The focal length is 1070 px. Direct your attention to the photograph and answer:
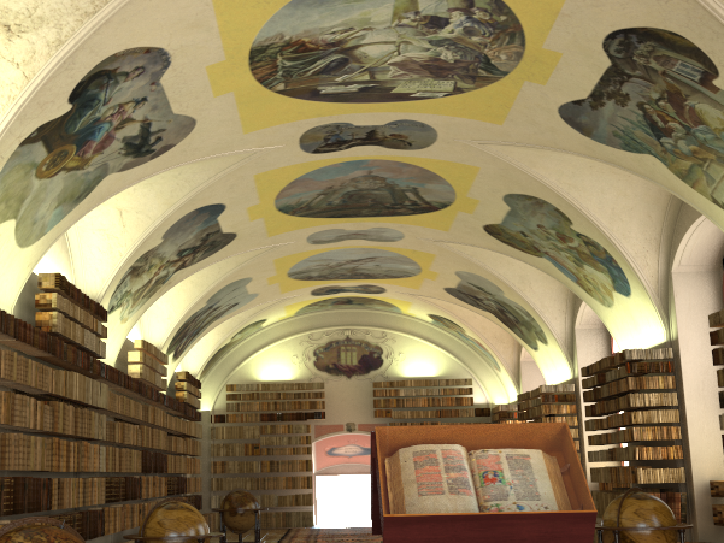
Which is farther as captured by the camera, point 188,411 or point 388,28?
point 188,411

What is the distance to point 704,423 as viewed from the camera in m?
19.9

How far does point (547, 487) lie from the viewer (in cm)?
658

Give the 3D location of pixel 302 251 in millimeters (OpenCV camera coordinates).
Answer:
(-1536, -532, 27624)

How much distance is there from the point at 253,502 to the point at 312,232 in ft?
21.3

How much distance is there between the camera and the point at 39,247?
1562 cm

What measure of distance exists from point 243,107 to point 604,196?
23.6 ft

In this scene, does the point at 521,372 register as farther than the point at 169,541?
Yes

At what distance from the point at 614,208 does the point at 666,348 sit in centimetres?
274

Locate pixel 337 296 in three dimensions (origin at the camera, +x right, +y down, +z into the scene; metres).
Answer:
(-0.82, 0.84, 35.61)

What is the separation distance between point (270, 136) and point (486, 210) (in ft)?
20.6

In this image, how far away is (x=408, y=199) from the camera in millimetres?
23004

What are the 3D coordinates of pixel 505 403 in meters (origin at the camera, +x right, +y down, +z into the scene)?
(4.93, 4.58, 37.68)

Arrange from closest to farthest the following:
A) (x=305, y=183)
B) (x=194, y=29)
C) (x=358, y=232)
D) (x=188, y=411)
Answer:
(x=194, y=29) → (x=305, y=183) → (x=358, y=232) → (x=188, y=411)

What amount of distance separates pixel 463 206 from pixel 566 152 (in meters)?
5.23

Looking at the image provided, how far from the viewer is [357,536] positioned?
2961cm

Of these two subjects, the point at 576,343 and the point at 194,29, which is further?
the point at 576,343

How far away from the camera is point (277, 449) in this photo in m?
36.3

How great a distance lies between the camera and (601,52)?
46.1ft

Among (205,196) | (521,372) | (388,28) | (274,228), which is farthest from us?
(521,372)

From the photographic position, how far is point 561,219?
21.0m

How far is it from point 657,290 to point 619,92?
21.8ft

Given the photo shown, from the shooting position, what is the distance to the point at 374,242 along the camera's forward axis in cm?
2743
